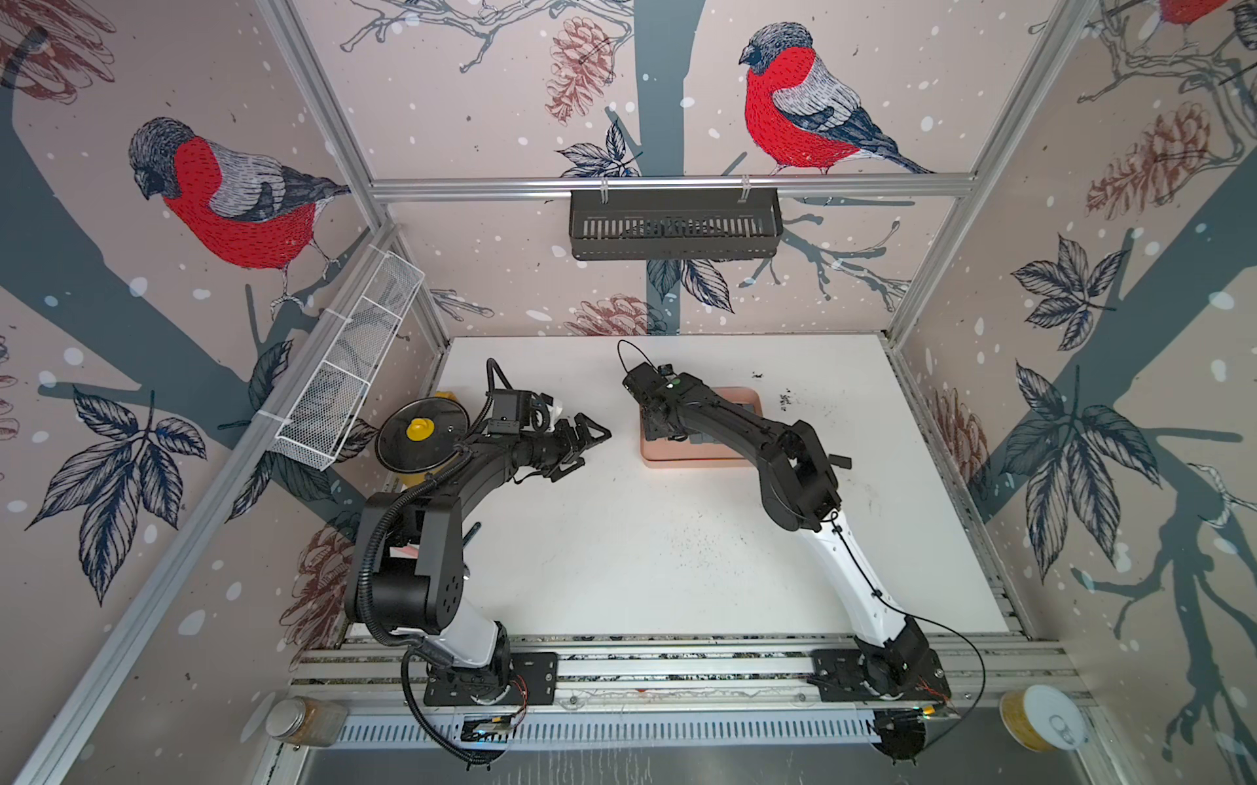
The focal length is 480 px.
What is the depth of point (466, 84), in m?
0.828
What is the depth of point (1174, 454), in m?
0.580
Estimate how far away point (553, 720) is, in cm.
71.8
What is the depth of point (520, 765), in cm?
68.2
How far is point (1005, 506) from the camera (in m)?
0.885
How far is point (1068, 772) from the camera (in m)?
0.689
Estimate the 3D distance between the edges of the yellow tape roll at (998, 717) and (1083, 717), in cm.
10.1
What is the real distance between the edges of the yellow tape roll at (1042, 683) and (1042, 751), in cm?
8.4
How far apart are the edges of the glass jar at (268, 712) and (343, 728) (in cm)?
11.5
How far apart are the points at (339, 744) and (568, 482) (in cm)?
49.9
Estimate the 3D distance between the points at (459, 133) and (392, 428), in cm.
57.8
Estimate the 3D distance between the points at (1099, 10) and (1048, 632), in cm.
98.2
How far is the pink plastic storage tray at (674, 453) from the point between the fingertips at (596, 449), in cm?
18.4
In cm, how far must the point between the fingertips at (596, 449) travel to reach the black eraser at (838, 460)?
51.0
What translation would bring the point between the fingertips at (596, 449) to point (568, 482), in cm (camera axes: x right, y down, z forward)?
-5.2, 6.1, -1.3
